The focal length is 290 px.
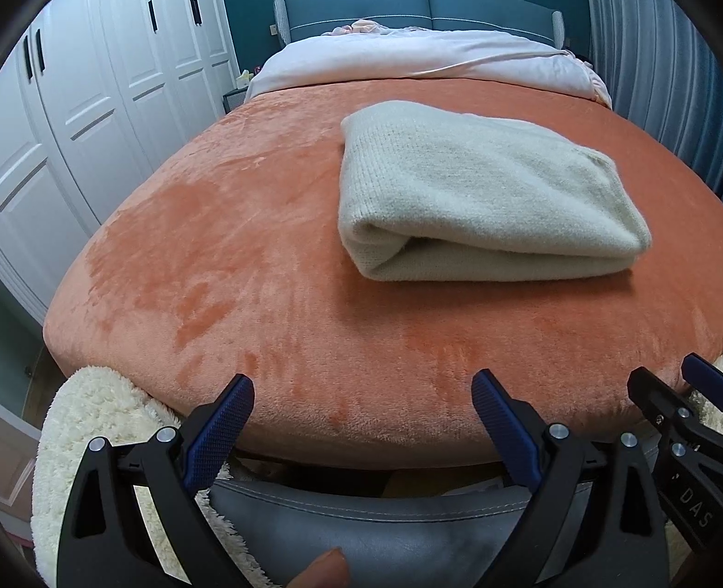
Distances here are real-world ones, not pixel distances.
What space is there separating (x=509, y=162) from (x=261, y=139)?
0.42 meters

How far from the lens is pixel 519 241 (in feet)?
0.46

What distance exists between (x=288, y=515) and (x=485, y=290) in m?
0.19

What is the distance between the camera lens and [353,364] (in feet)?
0.51

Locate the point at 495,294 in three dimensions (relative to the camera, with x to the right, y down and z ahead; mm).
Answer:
(86, 1, 170)

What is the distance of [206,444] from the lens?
66 mm

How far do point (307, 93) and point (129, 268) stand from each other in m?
0.74

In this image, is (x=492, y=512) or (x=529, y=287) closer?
(x=492, y=512)

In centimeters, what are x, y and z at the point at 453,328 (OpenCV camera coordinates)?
(5.4, 2.0, 16.0)

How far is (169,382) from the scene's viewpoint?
0.15 metres

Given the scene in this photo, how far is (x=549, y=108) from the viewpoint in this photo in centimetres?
54.1

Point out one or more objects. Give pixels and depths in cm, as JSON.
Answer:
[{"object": "orange bedspread", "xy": [251, 251], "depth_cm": 21.3}, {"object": "folded cream sweater", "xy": [482, 191], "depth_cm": 14.2}]

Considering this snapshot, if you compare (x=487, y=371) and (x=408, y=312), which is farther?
(x=408, y=312)

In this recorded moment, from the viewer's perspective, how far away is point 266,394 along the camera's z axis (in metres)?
0.15

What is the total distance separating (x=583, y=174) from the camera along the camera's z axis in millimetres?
153

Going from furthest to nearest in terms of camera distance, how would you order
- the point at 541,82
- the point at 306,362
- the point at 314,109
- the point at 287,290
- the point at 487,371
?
the point at 541,82
the point at 314,109
the point at 287,290
the point at 306,362
the point at 487,371

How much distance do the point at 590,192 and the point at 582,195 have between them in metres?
0.01

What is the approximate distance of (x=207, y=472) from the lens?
63mm
